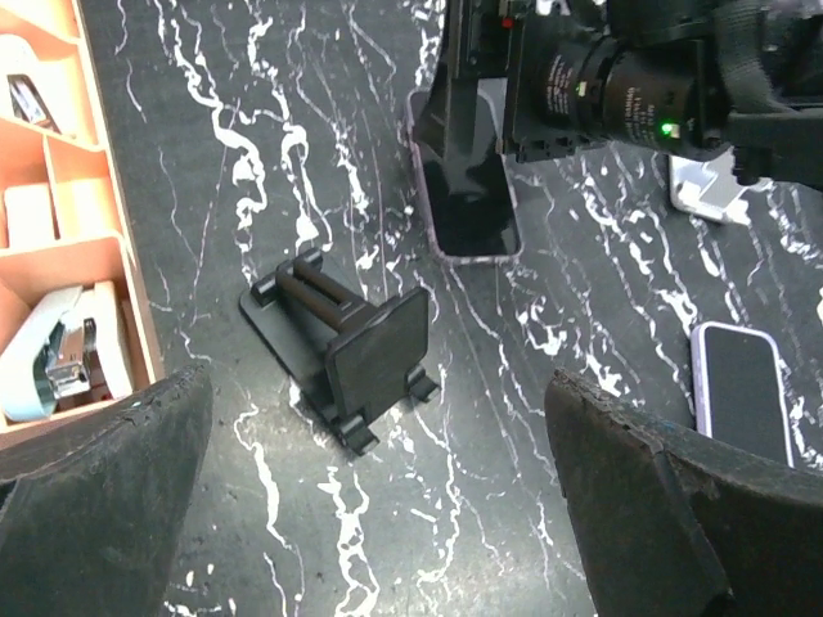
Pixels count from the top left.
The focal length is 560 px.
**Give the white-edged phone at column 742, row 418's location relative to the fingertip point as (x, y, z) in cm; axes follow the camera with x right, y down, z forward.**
[27.7, 6.3, 27.5]

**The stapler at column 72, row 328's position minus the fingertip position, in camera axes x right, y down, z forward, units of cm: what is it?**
[-15.4, -1.0, 12.6]

